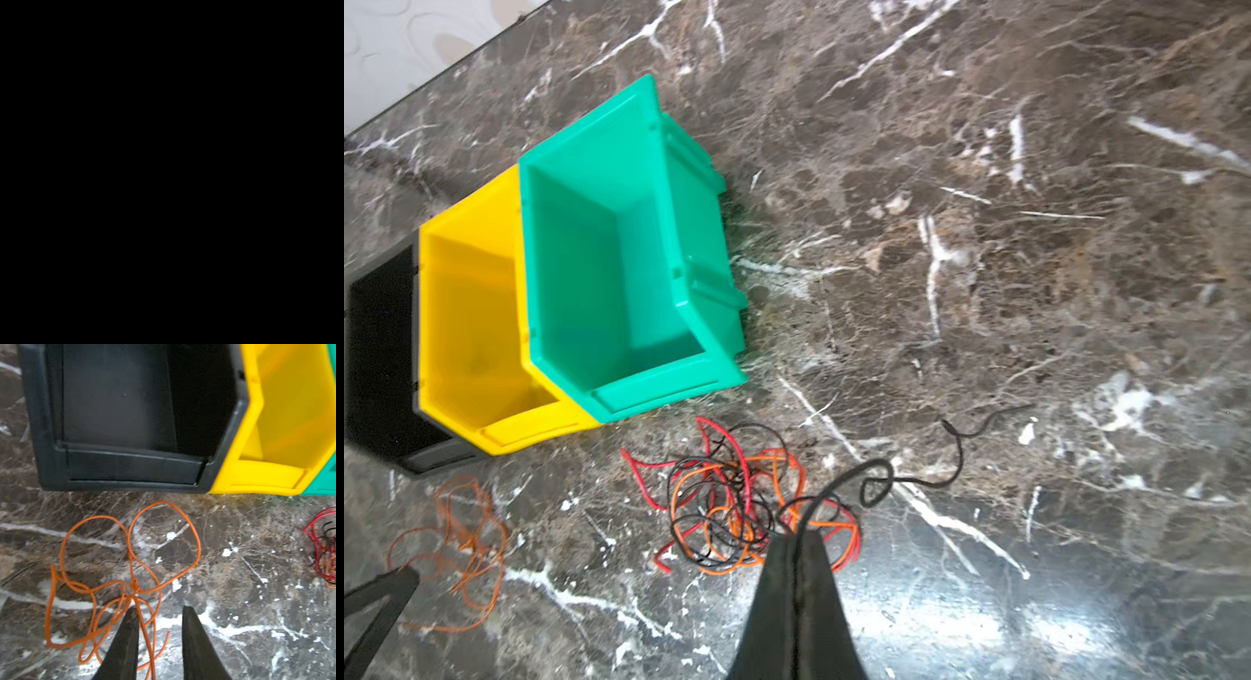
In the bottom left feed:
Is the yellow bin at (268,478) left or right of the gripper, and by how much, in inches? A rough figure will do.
4 inches to the right
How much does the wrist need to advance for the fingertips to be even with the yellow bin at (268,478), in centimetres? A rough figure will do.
11 centimetres
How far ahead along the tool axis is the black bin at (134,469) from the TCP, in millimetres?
61 millimetres
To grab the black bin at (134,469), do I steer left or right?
left
